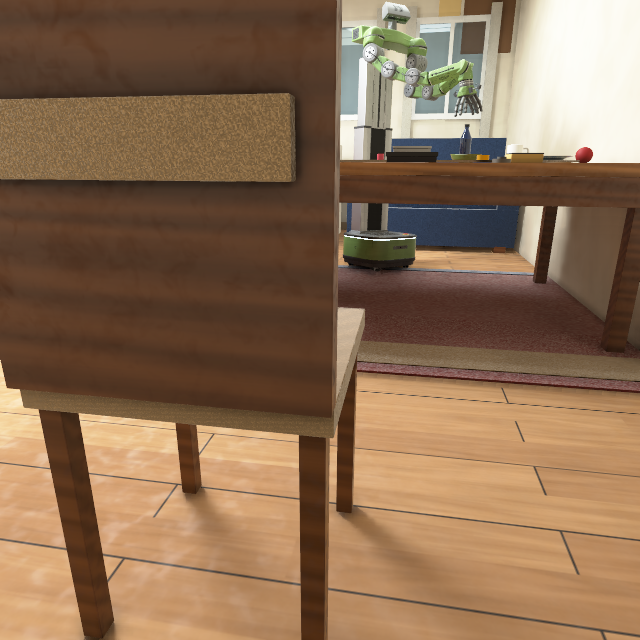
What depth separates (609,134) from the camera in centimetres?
247.6

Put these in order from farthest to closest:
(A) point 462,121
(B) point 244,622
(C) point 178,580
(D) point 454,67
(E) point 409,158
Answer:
1. (A) point 462,121
2. (D) point 454,67
3. (E) point 409,158
4. (C) point 178,580
5. (B) point 244,622

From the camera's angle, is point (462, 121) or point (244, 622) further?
point (462, 121)

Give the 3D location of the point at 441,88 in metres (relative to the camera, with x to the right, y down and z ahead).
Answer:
(0.800, -1.523, 3.160)

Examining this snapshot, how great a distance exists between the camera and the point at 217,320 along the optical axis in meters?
0.555

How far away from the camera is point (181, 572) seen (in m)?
0.946

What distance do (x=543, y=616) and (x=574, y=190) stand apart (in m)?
1.519

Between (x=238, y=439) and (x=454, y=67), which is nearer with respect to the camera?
(x=238, y=439)

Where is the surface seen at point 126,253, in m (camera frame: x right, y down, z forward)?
(-0.221, -0.076, 0.549)

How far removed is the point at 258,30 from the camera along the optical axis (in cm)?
45.4

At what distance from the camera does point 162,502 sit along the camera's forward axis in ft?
3.742

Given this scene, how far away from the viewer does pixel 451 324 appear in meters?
2.360

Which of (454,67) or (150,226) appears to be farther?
(454,67)

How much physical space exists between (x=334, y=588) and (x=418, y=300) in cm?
203.3

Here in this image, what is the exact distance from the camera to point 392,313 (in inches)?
99.60

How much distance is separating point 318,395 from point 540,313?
2.298 metres

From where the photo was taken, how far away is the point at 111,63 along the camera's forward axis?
48.7cm

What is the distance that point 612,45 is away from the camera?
2.504 m

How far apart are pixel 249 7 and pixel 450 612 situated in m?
0.966

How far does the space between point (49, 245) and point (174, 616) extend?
683 mm

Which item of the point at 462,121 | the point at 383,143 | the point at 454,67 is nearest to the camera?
the point at 454,67

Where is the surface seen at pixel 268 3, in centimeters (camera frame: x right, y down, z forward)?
(-4.8, -29.4, 44.6)

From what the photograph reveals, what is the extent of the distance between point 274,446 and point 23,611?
0.666 meters
